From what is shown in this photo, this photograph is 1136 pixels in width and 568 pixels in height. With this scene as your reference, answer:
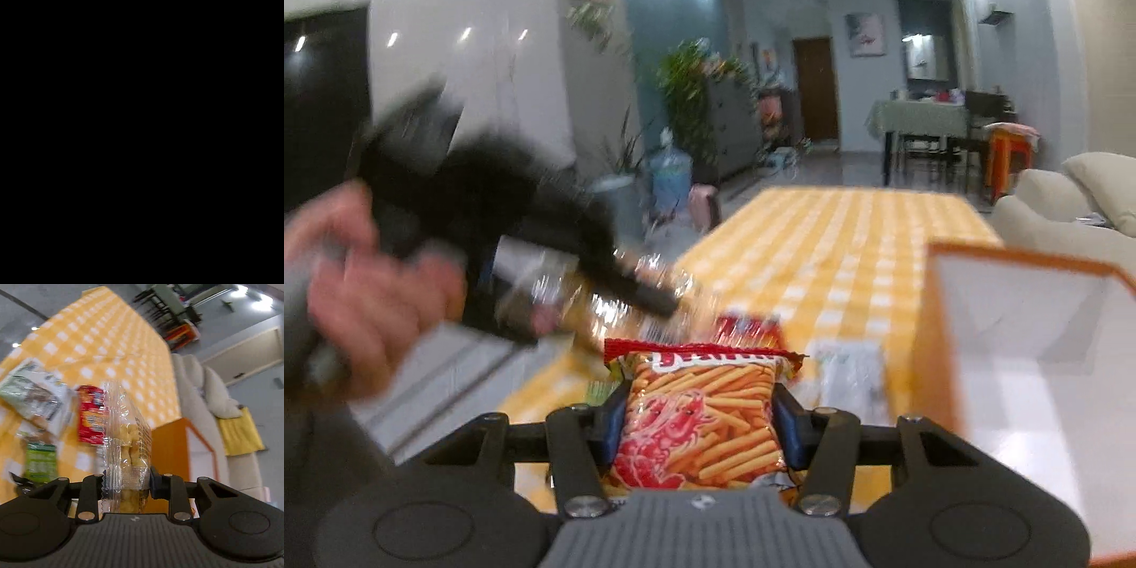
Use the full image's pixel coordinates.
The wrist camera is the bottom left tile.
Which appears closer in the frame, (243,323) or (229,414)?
(229,414)

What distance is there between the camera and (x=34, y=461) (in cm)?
16.2

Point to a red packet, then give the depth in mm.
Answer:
(90, 417), 266 mm

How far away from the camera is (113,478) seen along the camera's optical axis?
103mm

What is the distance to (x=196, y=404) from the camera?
99.8 centimetres

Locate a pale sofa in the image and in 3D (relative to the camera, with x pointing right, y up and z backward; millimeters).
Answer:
(206, 388), at (520, 297, -1218)

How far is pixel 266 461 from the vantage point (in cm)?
115.7

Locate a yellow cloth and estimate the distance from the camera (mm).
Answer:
[239,432], 1182 mm

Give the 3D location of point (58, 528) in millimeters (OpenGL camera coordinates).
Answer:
(-32, -39, -47)

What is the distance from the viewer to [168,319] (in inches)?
114.61

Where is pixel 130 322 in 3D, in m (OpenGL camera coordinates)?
(-0.048, 0.495, -0.665)

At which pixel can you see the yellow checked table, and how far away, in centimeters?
(95, 349), 38.2 centimeters

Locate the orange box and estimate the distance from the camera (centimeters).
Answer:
(178, 450), 33.0 centimeters

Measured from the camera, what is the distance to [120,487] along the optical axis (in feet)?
0.335

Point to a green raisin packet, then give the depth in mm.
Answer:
(40, 461), 169 mm

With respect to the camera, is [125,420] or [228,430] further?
[228,430]

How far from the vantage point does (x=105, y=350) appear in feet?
1.373

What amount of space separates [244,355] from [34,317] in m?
3.063

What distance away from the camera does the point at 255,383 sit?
1.650 m

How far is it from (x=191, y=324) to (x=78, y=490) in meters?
3.040

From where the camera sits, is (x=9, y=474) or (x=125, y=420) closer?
(x=125, y=420)

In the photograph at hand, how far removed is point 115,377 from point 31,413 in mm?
261

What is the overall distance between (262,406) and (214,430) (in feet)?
3.024
